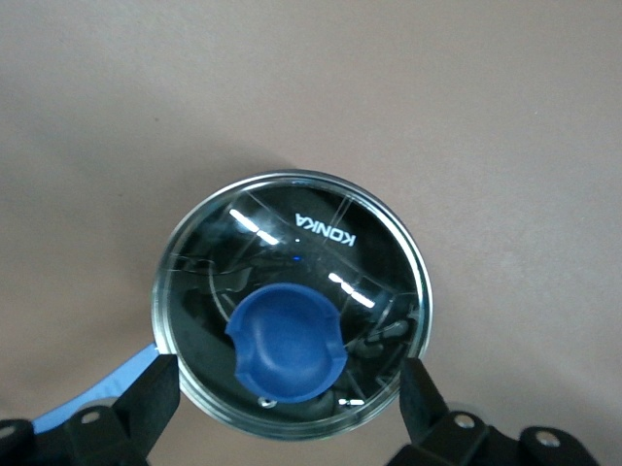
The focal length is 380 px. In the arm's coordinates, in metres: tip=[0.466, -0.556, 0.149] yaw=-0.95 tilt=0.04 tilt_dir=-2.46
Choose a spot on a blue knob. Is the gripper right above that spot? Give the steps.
Blue knob: at (289, 340)
Going straight down, the gripper lands at: (293, 357)
Gap right in the image ≈ -0.002 m
Gap up in the image ≈ 0.008 m
Image right, in the arm's axes = (cos(yaw), sin(yaw)) = (cos(-0.95), sin(-0.95)) = (0.582, -0.813)
Image up, in the arm's axes = (-sin(yaw), cos(yaw)) = (0.813, 0.582)
Move = gap right · image right + gap up · image up = -0.002 · (0.582, -0.813) + 0.008 · (0.813, 0.582) = (0.005, 0.006) m
Target = tip + move = (0.466, -0.556) + (0.005, 0.006) = (0.471, -0.550) m
Distance to move = √(0.005² + 0.006²) = 0.008 m
Lined up (within 0.02 m)? 0.008 < 0.02, so yes
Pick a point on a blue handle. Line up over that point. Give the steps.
Blue handle: at (97, 394)
Going straight down, the gripper lands at: (293, 357)
Gap right in the image ≈ -0.128 m
Gap up in the image ≈ -0.045 m
Image right, in the arm's axes = (cos(yaw), sin(yaw)) = (cos(-0.95), sin(-0.95)) = (0.582, -0.813)
Image up, in the arm's axes = (-sin(yaw), cos(yaw)) = (0.813, 0.582)
Move = gap right · image right + gap up · image up = -0.128 · (0.582, -0.813) + (-0.045) · (0.813, 0.582) = (-0.111, 0.078) m
Target = tip + move = (0.466, -0.556) + (-0.111, 0.078) = (0.355, -0.478) m
Distance to move = √((-0.111)² + 0.078²) = 0.136 m
Lined up to begin with (within 0.02 m)? 0.136 ≥ 0.02, so no
